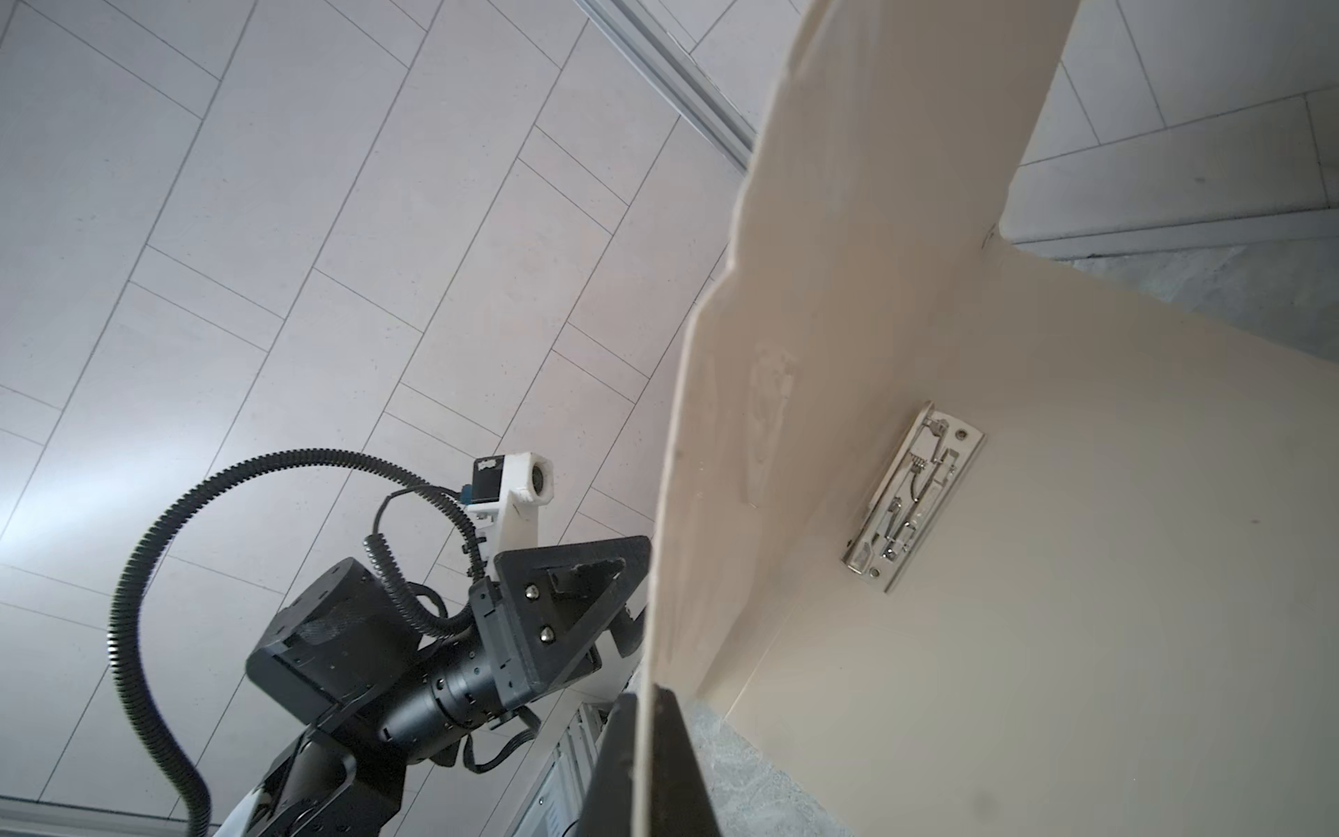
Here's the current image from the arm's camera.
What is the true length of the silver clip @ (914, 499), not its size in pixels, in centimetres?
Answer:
10 cm
